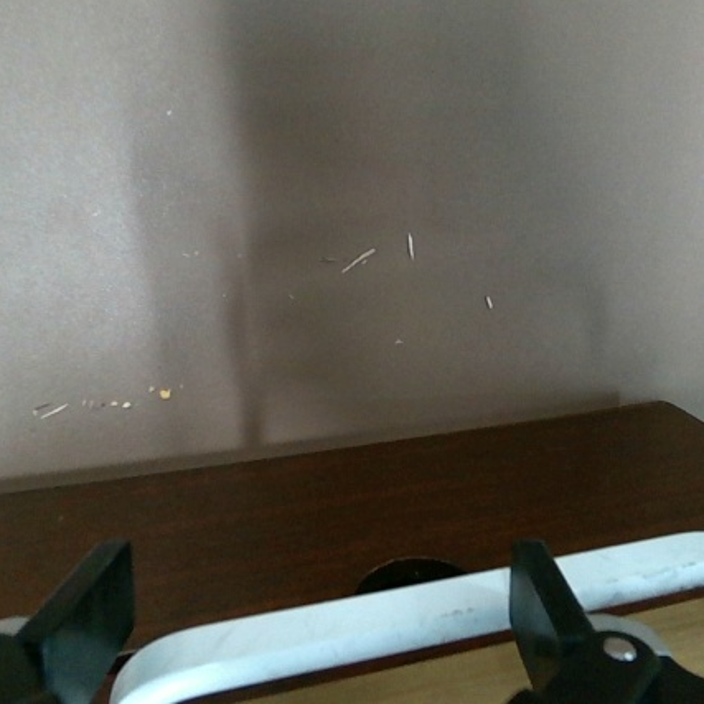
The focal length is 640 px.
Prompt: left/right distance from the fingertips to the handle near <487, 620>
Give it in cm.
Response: Roughly 4.0 cm right.

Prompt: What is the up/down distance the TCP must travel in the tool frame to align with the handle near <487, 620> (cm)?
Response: Move 0.6 cm down.

